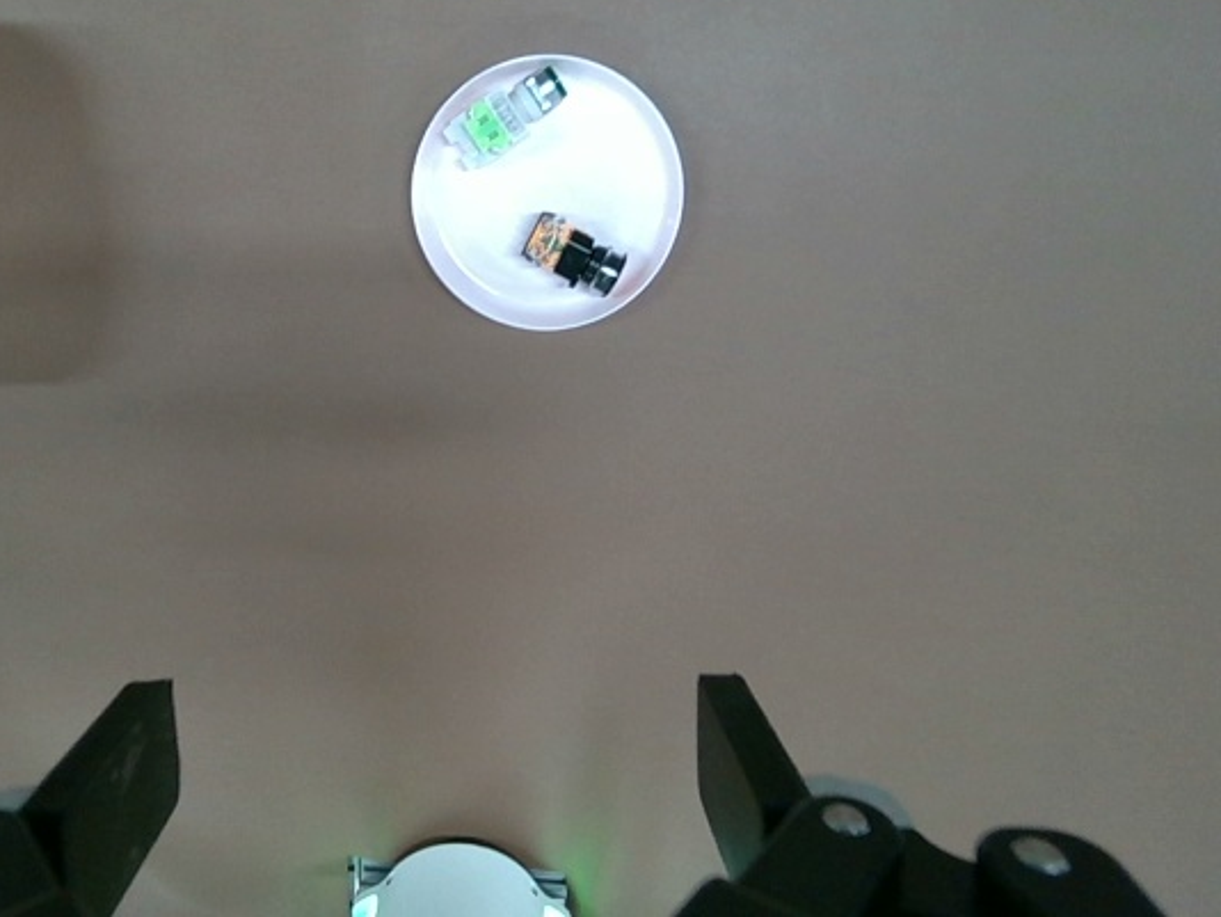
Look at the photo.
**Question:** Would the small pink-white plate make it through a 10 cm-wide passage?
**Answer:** No.

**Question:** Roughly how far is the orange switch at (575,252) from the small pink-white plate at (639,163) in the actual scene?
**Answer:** 7.7 cm.

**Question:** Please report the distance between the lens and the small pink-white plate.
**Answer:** 60.7 cm.

